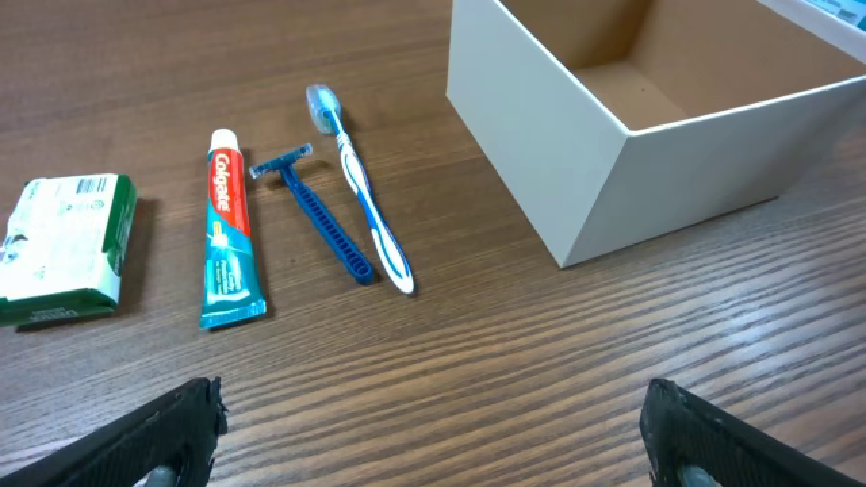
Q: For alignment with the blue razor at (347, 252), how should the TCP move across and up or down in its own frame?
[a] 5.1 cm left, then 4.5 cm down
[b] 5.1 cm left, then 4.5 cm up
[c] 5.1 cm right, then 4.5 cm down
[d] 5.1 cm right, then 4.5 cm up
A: [a]
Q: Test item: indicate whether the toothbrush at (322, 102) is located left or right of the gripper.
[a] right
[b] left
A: [b]
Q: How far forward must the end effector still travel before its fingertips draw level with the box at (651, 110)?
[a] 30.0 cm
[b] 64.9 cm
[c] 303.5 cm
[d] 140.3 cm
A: [a]
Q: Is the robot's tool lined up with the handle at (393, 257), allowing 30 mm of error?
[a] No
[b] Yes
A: [a]
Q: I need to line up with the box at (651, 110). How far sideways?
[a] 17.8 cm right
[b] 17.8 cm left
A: [a]
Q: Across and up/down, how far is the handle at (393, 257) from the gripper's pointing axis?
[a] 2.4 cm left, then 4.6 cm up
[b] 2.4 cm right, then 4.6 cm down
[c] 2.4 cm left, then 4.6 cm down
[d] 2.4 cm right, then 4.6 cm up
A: [c]
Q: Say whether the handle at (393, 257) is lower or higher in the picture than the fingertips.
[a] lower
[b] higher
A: [b]
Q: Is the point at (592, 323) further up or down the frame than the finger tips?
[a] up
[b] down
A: [a]
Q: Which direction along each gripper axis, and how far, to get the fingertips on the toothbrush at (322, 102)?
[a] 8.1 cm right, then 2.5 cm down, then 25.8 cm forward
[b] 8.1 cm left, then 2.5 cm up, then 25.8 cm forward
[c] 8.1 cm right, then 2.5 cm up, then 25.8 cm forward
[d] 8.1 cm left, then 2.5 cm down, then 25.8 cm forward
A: [b]
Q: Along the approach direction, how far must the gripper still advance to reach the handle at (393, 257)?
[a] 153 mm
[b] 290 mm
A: [a]
